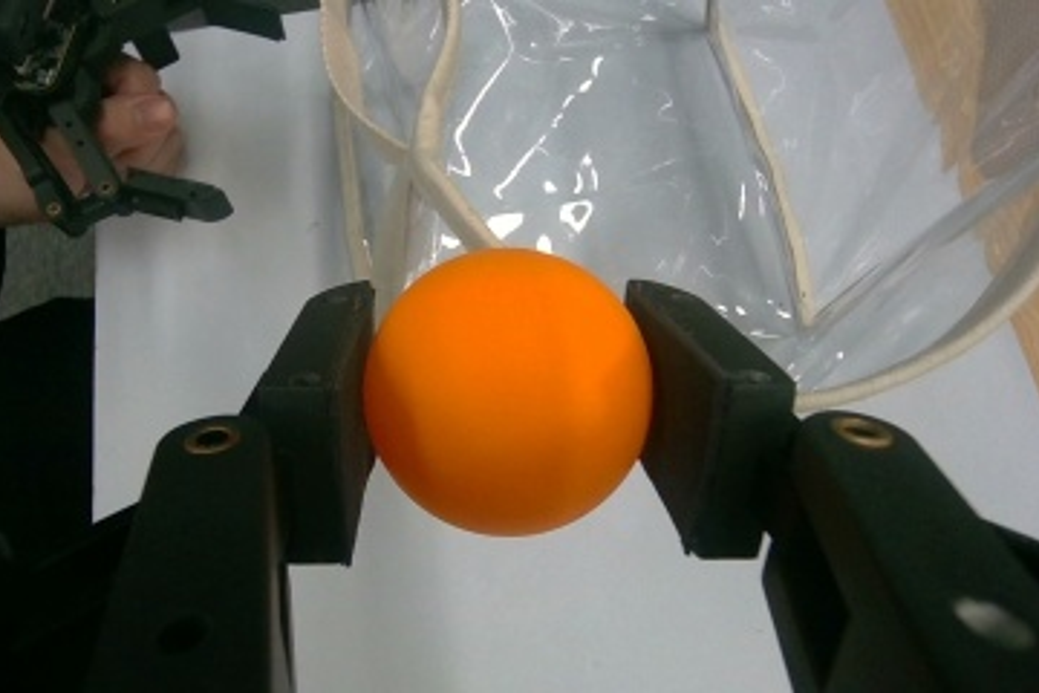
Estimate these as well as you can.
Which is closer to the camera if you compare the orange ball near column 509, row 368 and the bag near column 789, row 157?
The orange ball

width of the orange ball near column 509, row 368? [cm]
About 4.2 centimeters

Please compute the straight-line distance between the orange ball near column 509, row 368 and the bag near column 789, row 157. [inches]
About 13.4 inches

